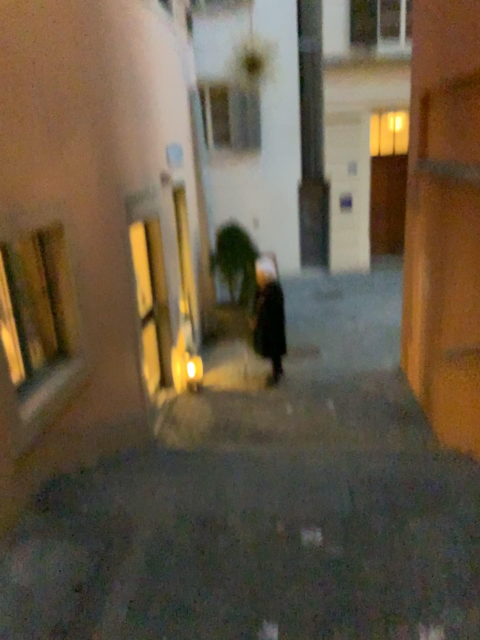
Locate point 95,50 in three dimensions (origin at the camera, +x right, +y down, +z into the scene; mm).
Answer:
(-1112, -2032, 4141)

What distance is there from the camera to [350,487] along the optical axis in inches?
115

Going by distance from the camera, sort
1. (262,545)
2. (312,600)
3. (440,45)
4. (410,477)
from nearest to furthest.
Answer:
(312,600), (262,545), (410,477), (440,45)

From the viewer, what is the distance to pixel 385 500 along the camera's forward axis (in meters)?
2.77

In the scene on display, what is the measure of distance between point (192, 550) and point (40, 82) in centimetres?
271

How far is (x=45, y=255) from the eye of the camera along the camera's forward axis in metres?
3.44

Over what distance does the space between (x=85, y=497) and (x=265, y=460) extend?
1.10 metres

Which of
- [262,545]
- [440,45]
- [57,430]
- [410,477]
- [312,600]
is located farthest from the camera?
[440,45]

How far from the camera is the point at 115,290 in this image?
447cm

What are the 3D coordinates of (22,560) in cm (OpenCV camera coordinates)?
(-100, 114, 247)

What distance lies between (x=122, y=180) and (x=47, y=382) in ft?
7.33

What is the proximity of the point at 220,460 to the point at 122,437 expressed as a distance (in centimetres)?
138

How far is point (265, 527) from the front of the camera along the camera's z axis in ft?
8.57

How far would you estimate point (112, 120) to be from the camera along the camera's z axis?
177 inches

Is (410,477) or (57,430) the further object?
(57,430)

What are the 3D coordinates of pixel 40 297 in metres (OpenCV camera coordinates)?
(-1.27, -0.10, 3.42)

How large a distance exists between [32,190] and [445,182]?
3317mm

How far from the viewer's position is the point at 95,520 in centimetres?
275

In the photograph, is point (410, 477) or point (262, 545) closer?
point (262, 545)

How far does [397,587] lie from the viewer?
7.19 ft

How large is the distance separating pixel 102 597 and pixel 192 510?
66 centimetres

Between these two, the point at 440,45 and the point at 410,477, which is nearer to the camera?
the point at 410,477

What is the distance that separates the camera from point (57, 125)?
3.38 m
